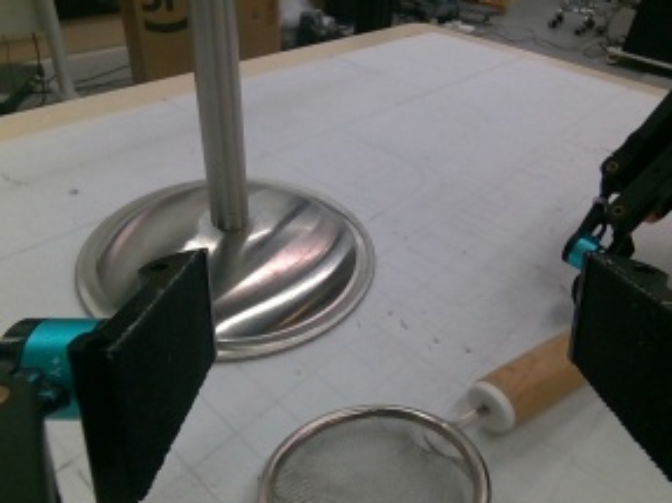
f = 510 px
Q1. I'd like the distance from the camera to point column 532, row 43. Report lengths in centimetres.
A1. 304.8 centimetres

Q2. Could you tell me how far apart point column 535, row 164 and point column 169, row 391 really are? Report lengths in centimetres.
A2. 34.9 centimetres

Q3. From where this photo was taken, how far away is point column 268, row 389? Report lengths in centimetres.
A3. 20.1 centimetres

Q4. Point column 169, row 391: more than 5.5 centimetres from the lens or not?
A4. yes

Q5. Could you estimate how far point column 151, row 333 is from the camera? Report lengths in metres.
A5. 0.080 metres

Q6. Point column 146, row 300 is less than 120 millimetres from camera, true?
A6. yes

